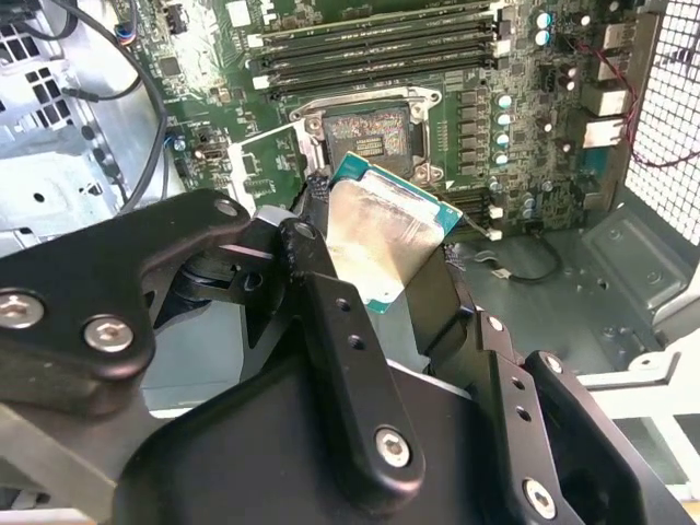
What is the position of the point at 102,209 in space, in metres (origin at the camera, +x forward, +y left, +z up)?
(0.249, 0.142, 0.030)

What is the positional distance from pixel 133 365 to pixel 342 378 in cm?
3.0

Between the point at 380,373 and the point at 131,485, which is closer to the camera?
the point at 131,485

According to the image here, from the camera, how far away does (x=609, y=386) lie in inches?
9.08

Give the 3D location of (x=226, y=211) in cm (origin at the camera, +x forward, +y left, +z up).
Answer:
(10.1, 2.8, 1.1)

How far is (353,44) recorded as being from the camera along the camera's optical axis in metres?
0.267

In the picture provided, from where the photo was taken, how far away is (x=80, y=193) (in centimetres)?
24.2

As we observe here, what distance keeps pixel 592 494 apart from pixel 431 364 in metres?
0.048

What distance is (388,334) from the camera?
11.27 inches

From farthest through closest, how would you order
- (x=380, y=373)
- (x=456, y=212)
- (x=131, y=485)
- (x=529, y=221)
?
(x=529, y=221) → (x=456, y=212) → (x=380, y=373) → (x=131, y=485)

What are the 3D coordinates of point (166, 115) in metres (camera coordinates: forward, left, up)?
(0.284, 0.119, 0.096)

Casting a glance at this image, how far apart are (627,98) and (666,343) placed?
0.479 ft

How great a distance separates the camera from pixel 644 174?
25.9 cm

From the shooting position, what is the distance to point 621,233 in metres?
0.267

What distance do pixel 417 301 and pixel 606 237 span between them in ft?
0.636

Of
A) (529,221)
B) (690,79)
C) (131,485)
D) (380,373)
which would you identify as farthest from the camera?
(529,221)

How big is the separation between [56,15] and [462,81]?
10.45 inches

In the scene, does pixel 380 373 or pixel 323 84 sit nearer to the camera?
pixel 380 373

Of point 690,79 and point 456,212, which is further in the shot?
point 690,79

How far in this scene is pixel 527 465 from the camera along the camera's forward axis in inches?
2.81

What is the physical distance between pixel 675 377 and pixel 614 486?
0.615 feet

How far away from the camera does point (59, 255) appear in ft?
0.223

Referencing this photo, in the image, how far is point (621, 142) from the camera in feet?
0.903
